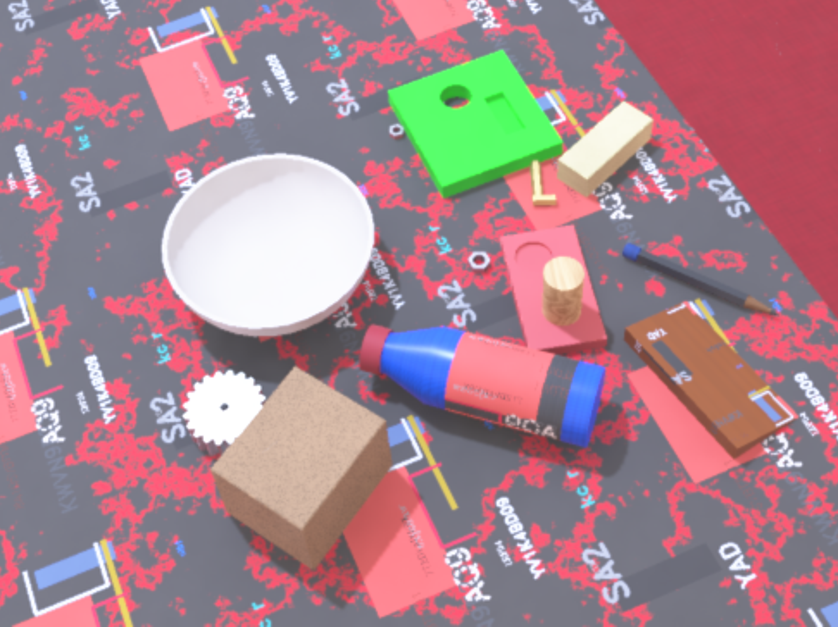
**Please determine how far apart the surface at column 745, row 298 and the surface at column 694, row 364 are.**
about 2.4 in

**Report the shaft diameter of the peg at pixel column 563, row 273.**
about 1.0 in

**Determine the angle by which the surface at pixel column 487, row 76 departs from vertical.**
about 90°

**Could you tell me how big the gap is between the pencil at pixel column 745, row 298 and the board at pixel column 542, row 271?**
about 1.1 in

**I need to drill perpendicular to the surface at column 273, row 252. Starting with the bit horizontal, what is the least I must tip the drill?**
about 90°

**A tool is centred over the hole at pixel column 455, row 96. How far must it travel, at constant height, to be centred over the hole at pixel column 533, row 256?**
about 5.9 in

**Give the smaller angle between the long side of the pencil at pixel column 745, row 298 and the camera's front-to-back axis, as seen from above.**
about 55°

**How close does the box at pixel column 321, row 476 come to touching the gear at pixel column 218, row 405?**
about 0.5 in

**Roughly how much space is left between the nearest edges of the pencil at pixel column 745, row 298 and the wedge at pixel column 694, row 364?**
about 0.4 in

